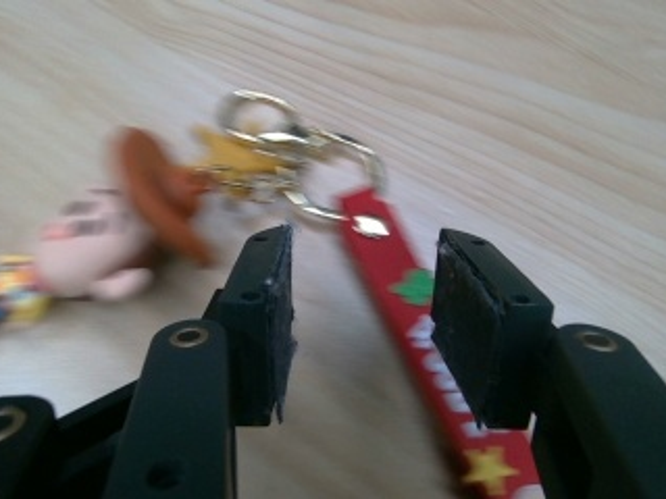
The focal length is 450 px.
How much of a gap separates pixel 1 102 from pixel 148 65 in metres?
0.050

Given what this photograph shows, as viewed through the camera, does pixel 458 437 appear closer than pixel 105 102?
Yes

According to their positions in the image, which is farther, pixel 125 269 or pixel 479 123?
pixel 479 123

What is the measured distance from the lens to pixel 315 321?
0.128 meters

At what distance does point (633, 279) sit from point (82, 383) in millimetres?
163

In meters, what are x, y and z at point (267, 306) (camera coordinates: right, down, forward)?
(-0.011, 0.009, 0.073)

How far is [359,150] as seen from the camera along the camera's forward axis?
0.151m

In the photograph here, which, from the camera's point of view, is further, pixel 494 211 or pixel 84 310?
pixel 494 211

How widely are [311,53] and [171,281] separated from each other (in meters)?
0.096

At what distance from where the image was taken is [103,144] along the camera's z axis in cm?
14.5

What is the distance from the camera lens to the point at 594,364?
6.3cm

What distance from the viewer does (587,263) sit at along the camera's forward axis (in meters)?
0.142

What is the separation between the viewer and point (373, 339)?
12.7 centimetres

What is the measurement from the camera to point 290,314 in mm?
103

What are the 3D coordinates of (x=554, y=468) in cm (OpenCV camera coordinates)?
(3.2, 3.2, 6.6)

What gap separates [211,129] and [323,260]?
2.33 inches

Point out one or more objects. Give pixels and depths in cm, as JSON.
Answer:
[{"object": "red printed strap", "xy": [396, 281], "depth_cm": 12.7}, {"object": "small cowboy doll", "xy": [94, 250], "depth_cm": 11.7}]

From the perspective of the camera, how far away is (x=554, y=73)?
0.169m
